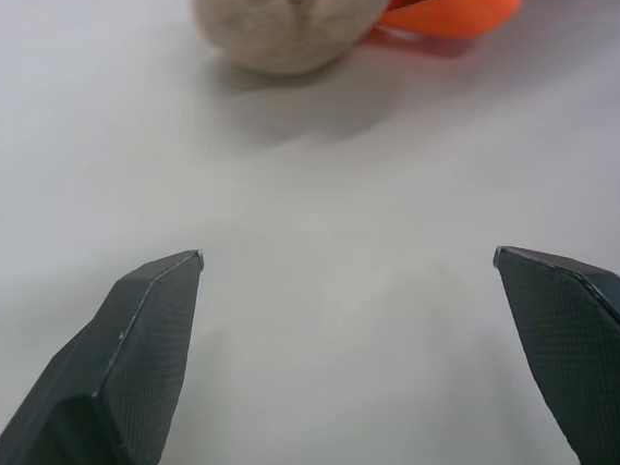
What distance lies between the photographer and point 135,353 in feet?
0.214

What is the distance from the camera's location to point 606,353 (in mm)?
67

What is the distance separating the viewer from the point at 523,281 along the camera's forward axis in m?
0.091

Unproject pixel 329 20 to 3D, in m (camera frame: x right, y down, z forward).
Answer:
(0.007, -0.076, 0.154)

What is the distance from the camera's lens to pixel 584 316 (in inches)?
2.75

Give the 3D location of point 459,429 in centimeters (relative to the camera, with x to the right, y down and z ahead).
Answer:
(3.2, 4.3, 9.3)

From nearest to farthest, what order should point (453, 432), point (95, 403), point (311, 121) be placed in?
point (95, 403) < point (453, 432) < point (311, 121)

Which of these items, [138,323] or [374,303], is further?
[374,303]

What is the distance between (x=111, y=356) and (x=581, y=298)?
74 mm

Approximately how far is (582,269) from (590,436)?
3.0 centimetres

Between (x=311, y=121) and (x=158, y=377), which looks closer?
(x=158, y=377)

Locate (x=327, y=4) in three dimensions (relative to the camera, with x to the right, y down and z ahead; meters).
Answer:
(0.006, -0.079, 0.148)

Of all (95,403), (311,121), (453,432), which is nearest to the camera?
(95,403)

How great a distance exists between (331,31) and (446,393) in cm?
12.8

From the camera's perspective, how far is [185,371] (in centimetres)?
8.7

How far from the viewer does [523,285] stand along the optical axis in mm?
91

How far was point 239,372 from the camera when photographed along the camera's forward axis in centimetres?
9.1

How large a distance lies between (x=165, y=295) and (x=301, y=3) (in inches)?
4.53

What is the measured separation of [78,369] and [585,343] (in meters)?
0.078

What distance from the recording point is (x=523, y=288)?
0.091 metres

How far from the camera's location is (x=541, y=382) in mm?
87

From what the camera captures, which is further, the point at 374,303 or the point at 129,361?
the point at 374,303
